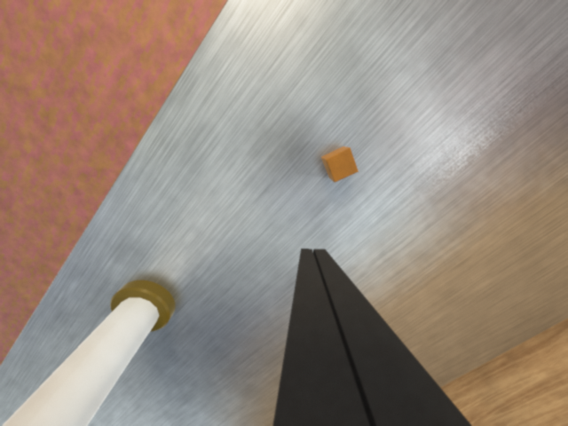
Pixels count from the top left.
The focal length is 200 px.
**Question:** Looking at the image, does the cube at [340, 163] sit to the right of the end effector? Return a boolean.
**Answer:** True

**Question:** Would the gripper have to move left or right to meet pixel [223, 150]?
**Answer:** Left.

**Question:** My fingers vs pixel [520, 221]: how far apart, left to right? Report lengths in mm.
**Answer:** Right by 320 mm.

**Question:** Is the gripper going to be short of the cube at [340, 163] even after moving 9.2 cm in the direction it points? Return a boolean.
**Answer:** True

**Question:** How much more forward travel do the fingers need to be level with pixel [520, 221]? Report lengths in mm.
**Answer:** 174 mm.

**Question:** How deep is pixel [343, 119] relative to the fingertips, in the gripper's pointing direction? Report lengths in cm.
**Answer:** 16.9 cm.

